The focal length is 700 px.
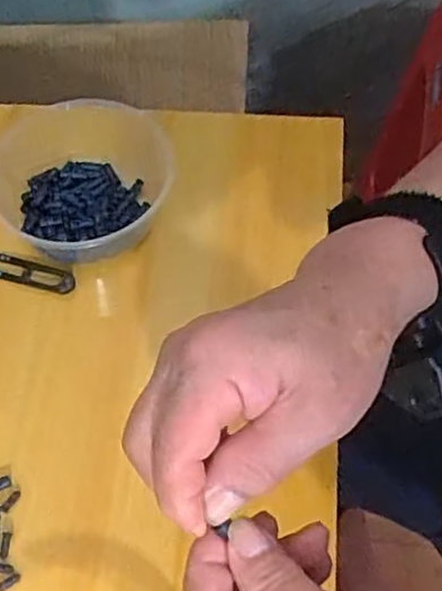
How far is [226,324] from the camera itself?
0.897 ft

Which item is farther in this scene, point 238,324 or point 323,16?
point 323,16

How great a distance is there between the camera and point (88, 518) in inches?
17.18

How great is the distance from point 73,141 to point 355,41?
0.609 meters

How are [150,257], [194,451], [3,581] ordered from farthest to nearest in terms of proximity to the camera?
[150,257] → [3,581] → [194,451]

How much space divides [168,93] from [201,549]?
92.2 centimetres

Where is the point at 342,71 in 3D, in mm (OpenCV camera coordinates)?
(171, -324, 1077)

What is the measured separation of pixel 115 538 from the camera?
0.429 meters

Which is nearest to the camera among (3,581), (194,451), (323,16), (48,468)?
(194,451)

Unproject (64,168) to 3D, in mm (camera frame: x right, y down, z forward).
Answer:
(-129, -104, 567)

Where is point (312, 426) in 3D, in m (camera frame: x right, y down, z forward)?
(0.033, 0.050, 0.267)

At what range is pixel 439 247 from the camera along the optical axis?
327 mm

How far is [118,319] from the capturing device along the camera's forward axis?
518 millimetres

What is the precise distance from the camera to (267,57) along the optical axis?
104.1 centimetres

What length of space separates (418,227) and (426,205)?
1.4cm

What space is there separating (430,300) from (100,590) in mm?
258

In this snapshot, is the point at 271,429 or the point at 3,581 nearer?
the point at 271,429

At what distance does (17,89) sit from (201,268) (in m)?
0.661

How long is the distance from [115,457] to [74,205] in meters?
0.206

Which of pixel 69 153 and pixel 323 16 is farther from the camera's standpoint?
pixel 323 16

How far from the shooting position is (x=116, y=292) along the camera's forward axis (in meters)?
0.527

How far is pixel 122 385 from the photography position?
48.9cm

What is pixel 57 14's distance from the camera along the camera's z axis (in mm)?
956
